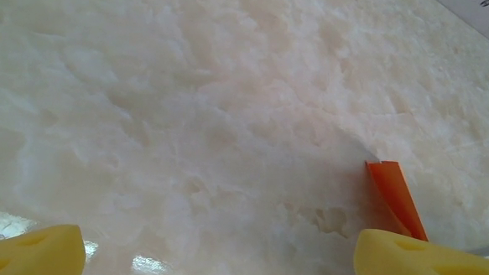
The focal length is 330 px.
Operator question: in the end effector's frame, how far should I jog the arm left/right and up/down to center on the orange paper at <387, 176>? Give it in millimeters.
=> It's 177 mm to the right and 130 mm down in the gripper's frame.
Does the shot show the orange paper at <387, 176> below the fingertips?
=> No.
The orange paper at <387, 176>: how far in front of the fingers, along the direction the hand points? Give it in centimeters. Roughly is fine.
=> Estimated 22 cm.
